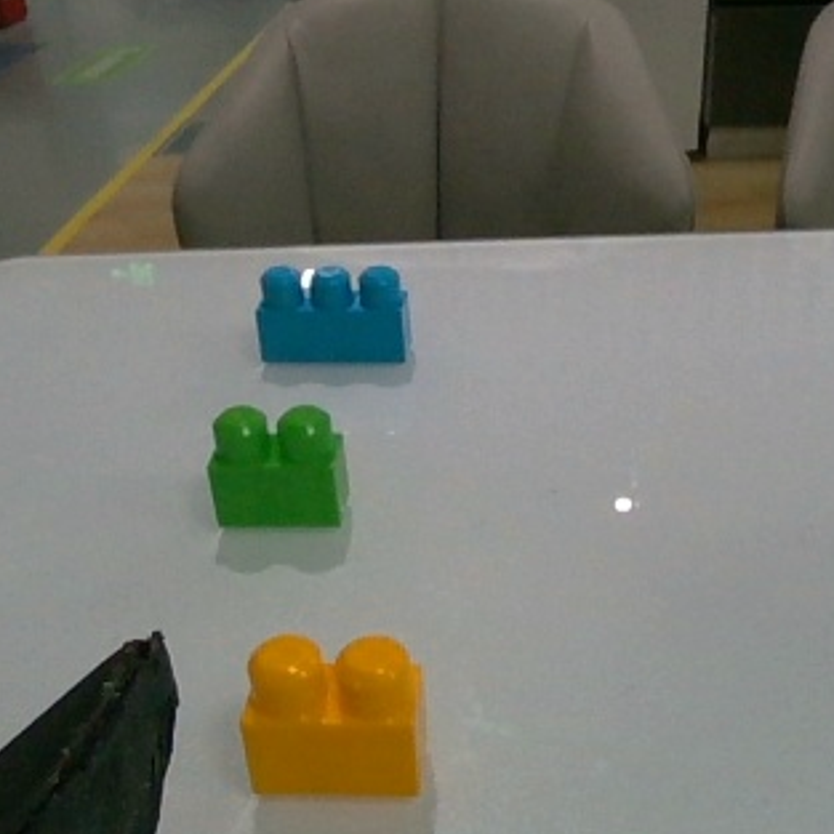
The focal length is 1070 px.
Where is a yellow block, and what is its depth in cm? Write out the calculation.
Pixel: (334, 715)
Edges: (243, 716), (422, 716)
Apparent size = 422 - 243 = 179 px
Real size ~ 6.6 cm
Depth = focal length * real size / apparent size = 1070 * 6.6 / 179 = 39.5 cm
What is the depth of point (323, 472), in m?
0.535
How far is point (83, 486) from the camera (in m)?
0.599
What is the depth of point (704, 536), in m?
0.538
